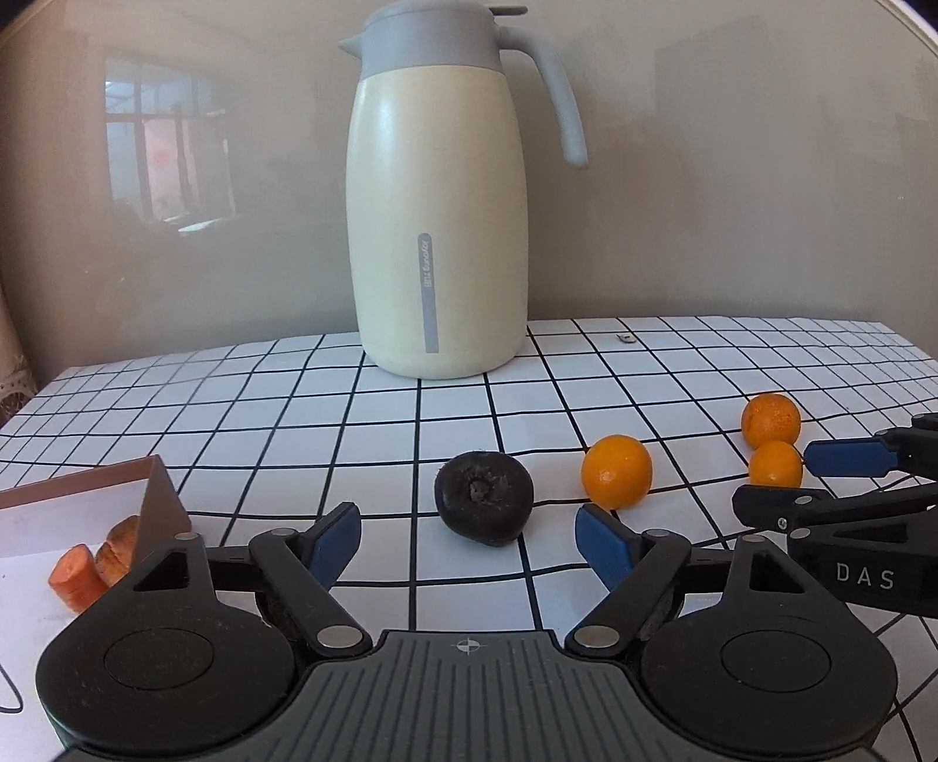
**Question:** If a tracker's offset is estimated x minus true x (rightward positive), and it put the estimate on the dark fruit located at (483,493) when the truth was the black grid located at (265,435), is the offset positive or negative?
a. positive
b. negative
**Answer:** a. positive

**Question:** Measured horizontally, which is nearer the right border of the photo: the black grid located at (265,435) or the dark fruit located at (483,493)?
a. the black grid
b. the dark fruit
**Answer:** b. the dark fruit

